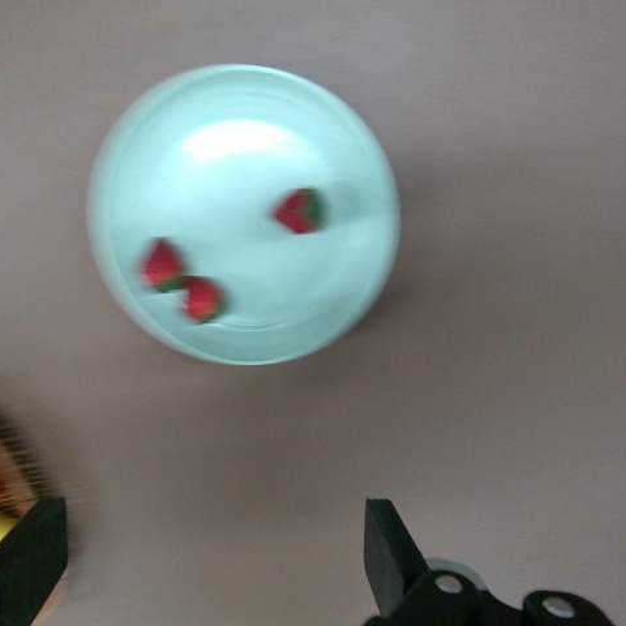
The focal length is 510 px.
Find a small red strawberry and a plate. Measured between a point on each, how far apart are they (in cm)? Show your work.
Small red strawberry: pixel (299, 211), depth ≈ 31.8 cm
Plate: pixel (197, 163), depth ≈ 34.2 cm
Difference across the image ≈ 7.6 cm
Depth difference = 34.2 - 31.8 = 2.4 cm
Straight-line distance = √(difference across the image² + depth difference²) = √(7.6² + 2.4²) = 8.0 cm
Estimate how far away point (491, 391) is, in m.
0.377
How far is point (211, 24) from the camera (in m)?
0.316
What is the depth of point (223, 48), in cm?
32.0
